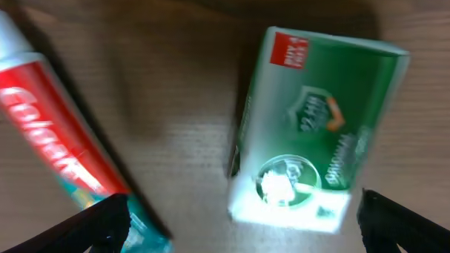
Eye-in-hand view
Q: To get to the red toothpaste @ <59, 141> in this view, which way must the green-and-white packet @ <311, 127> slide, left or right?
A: left
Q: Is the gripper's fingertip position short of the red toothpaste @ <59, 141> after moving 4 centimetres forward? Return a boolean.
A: false
